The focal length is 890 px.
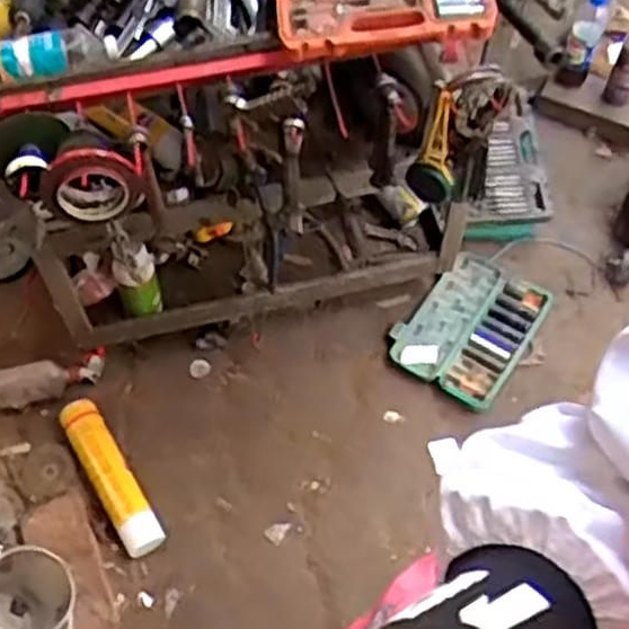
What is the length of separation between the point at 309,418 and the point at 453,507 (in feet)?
4.10

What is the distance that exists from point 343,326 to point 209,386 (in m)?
0.27

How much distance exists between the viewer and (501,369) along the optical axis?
5.314 ft

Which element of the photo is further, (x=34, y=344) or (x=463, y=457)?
(x=34, y=344)

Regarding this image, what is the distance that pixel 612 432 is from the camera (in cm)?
34.5

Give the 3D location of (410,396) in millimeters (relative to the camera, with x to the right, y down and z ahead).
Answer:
(169, 143, 1584)

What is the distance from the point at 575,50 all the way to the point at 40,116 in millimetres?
1134

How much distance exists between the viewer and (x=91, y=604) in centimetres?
140.4

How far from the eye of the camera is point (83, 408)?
60.63 inches

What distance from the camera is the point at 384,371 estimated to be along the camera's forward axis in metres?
1.60

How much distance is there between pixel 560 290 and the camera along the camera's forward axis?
168.8 cm

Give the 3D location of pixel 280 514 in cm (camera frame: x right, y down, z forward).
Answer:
(-5.9, 34.2, 153.9)

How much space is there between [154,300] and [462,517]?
4.103 ft

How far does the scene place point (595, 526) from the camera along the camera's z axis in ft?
1.09

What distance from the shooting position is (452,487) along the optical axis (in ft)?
1.16

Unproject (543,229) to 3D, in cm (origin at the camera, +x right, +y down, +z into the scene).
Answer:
(44.0, -16.4, 171.9)

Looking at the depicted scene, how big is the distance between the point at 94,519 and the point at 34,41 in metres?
0.84

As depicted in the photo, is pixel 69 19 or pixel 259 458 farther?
pixel 259 458

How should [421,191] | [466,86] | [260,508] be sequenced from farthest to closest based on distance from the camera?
[260,508], [421,191], [466,86]

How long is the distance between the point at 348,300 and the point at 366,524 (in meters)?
0.39

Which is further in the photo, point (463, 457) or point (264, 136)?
point (264, 136)

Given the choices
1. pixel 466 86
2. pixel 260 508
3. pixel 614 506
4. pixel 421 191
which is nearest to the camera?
pixel 614 506

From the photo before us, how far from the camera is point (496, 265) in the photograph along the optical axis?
1718 millimetres
